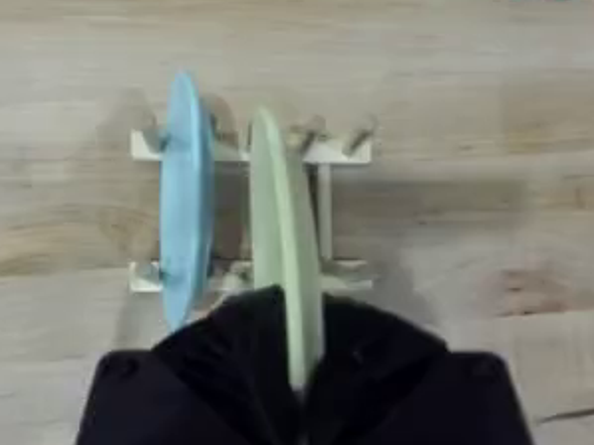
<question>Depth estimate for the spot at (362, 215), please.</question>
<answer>approximately 40.1 cm</answer>
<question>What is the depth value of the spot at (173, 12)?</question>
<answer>approximately 40.0 cm</answer>
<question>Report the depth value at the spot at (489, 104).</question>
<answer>approximately 41.7 cm</answer>
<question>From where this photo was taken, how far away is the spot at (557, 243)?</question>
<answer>approximately 41.3 cm</answer>
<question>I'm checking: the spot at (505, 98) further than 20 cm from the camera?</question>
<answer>yep</answer>
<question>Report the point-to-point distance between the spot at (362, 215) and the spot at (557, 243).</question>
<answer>approximately 11.3 cm</answer>
